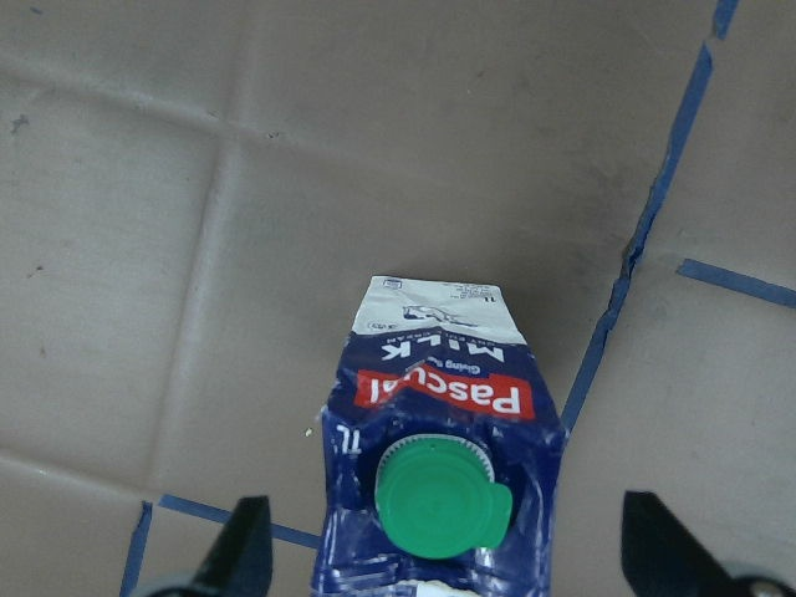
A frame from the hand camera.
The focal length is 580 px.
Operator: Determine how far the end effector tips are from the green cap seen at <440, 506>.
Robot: 0.8 cm
